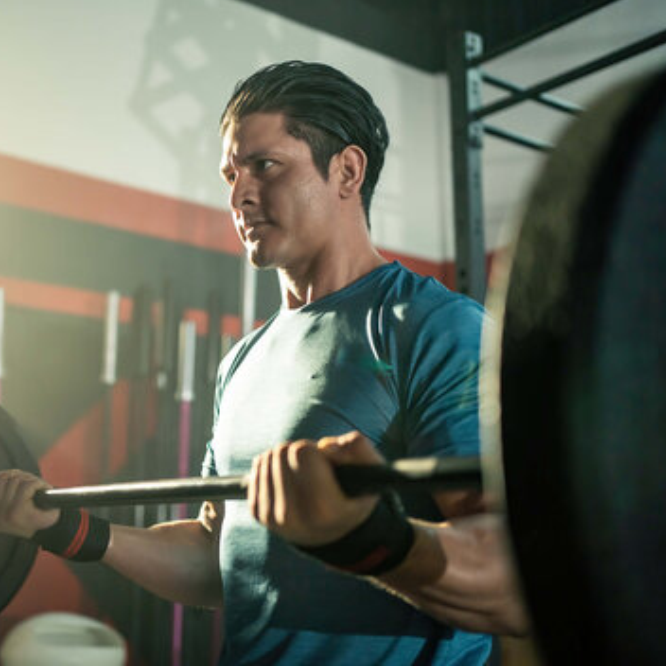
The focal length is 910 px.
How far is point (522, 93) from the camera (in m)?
2.69
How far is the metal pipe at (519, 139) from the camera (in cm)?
272.7
